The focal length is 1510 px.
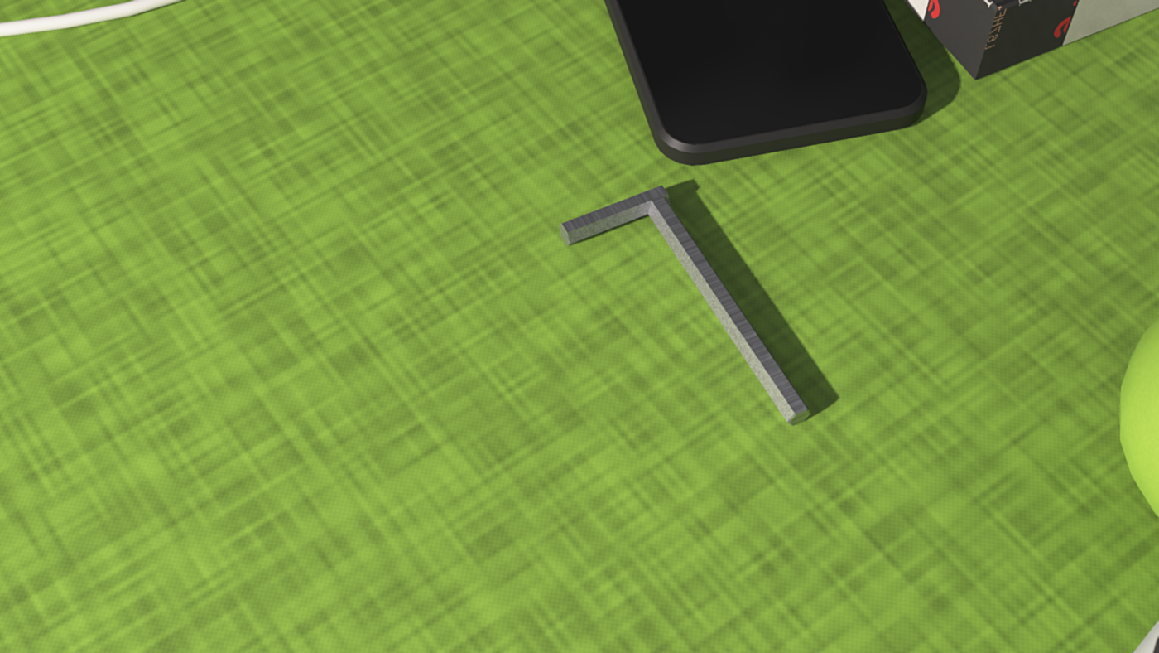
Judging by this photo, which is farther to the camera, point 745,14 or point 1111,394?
point 745,14

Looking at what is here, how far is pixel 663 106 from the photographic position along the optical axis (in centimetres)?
40.2

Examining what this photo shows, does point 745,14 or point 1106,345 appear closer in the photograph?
point 1106,345

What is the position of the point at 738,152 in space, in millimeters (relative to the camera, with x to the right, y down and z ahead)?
(42, -46, 398)

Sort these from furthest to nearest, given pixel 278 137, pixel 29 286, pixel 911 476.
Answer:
pixel 278 137 > pixel 29 286 > pixel 911 476

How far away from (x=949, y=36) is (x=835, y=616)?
0.586 ft

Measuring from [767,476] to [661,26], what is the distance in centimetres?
14.0

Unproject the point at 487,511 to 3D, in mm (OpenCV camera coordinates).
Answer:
(-21, 42, 341)

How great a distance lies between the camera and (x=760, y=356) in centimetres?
35.9

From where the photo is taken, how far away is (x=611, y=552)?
0.336m

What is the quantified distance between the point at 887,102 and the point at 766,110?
33 millimetres

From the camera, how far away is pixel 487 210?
39.1 centimetres

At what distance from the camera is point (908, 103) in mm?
403

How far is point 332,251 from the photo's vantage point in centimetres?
38.3

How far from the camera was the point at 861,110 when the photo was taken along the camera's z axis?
0.401m

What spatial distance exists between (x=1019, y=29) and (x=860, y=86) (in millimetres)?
47

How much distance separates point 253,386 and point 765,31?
172 mm

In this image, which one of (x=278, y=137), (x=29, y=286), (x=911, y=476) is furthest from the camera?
(x=278, y=137)

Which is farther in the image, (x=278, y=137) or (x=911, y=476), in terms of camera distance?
(x=278, y=137)

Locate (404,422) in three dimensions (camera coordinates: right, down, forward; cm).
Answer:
(-4.1, 2.3, 35.5)

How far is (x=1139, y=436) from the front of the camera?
12.43 inches

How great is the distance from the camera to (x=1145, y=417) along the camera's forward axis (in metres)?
0.313

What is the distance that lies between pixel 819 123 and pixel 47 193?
20.4cm
